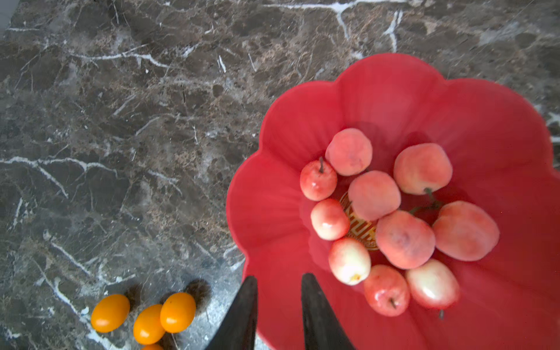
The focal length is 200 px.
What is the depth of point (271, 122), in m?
0.18
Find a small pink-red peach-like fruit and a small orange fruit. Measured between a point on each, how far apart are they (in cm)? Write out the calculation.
Small pink-red peach-like fruit: pixel (348, 255), depth ≈ 16.6 cm
Small orange fruit: pixel (179, 305), depth ≈ 19.7 cm
Gap in the image plane ≈ 16.9 cm
Depth gap = 19.7 - 16.6 = 3.1 cm
Distance = √(gap in the image plane² + depth gap²) = √(16.9² + 3.1²) = 17.2 cm
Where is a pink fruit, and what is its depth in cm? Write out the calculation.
Location: (465, 229)
Opposite edges: (453, 257), (478, 207)
Span in pixels = √((478 - 453)² + (257 - 207)²) = 56 px
True span ≈ 4.1 cm
Distance from the camera = focal length × true span / span in pixels = 200 × 4.1 / 56 = 14.6 cm
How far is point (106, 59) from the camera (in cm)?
30.6
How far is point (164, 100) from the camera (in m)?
0.27
